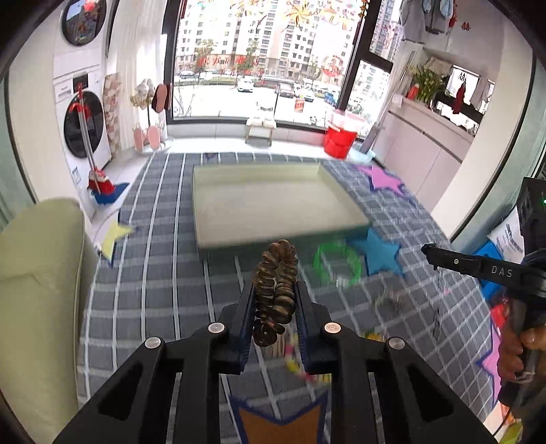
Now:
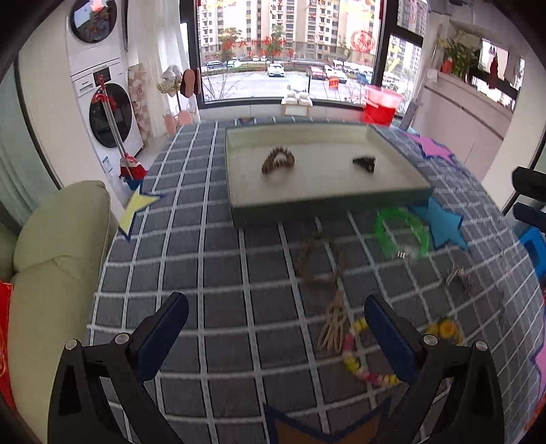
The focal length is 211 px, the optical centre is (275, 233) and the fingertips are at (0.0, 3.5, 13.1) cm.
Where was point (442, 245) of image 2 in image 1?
[375, 272]
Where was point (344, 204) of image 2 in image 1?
[290, 240]
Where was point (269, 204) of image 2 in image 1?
[228, 244]
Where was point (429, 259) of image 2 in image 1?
[361, 285]
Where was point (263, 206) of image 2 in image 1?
[224, 245]
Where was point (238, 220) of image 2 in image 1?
[203, 255]
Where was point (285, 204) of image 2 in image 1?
[241, 244]
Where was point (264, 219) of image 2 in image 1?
[224, 253]
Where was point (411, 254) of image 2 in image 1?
[342, 282]
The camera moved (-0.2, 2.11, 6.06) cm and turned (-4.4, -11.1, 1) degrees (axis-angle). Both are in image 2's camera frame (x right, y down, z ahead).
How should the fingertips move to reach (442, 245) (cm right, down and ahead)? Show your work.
Same point in image 1: (375, 272)
Lens distortion: too large to triangulate
Estimated depth ≈ 21.6 cm
Right of the camera ≈ 22.3 cm
Down from the camera ≈ 1.6 cm
Offset = (right, down, depth) − fingertips = (22.3, 1.6, 21.6) − (0.0, 3.5, 13.1) = (22.3, -1.9, 8.5) cm
Is that point where the fingertips would close? no
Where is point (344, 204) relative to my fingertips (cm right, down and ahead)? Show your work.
Same point in image 1: (290, 240)
Lens distortion: too large to triangulate
Estimated depth ≈ 22.6 cm
Right of the camera ≈ 7.8 cm
Down from the camera ≈ -3.3 cm
Offset = (right, down, depth) − fingertips = (7.8, -3.3, 22.6) − (0.0, 3.5, 13.1) = (7.8, -6.8, 9.5) cm
Is that point where the fingertips would close? no
